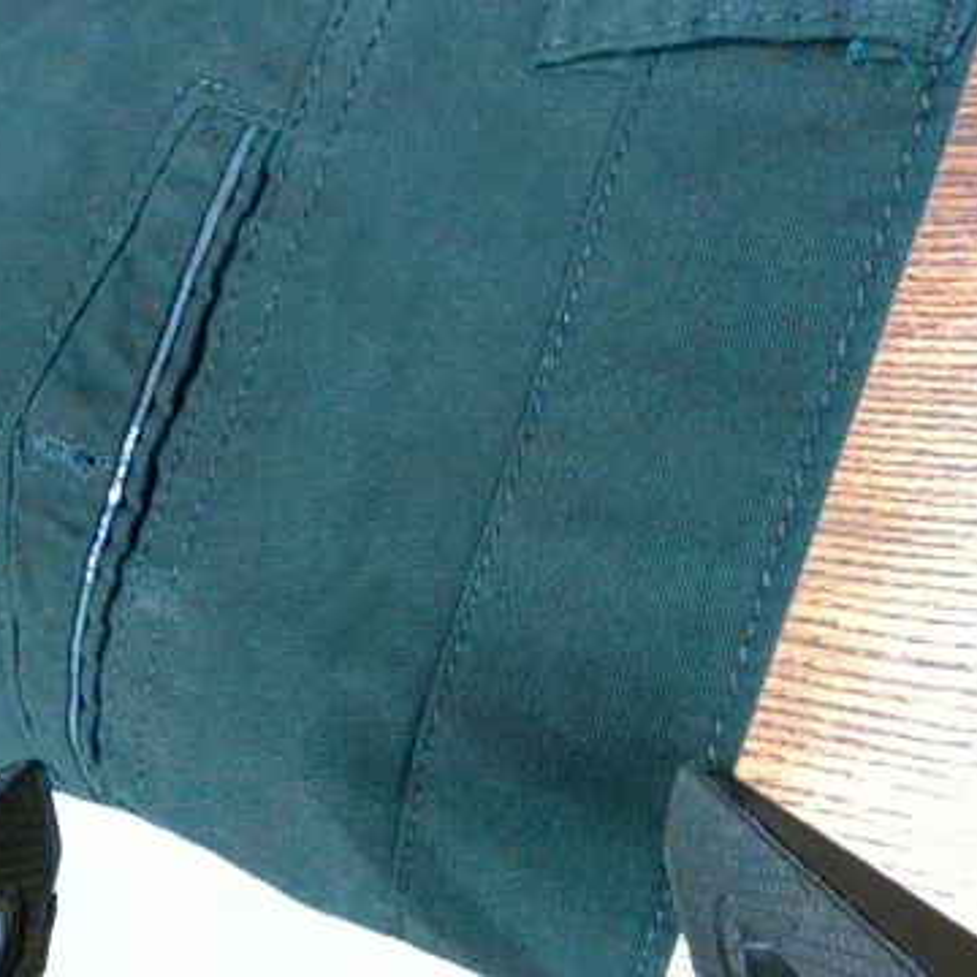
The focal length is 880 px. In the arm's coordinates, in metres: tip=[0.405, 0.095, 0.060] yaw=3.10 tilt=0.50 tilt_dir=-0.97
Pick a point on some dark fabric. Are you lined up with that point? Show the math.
Dark fabric: pixel (340, 573)
Where the gripper would land: (446, 729)
Offset right in the picture ≈ -0.017 m
Offset up in the picture ≈ 0.020 m
Picture right, in the arm's axes = (cos(yaw), sin(yaw)) = (cos(3.10), sin(3.10)) = (-0.999, 0.042)
Picture up, in the arm's axes = (-sin(yaw), cos(yaw)) = (-0.042, -0.999)
Move = offset right · picture right + offset up · picture up = -0.017 · (-0.999, 0.042) + 0.020 · (-0.042, -0.999) = (0.016, -0.021) m
Target = tip + move = (0.405, 0.095) + (0.016, -0.021) = (0.421, 0.074) m
Distance to move = √(0.016² + (-0.021)²) = 0.026 m
Lined up (within 0.02 m)? 0.026 ≥ 0.02, so no
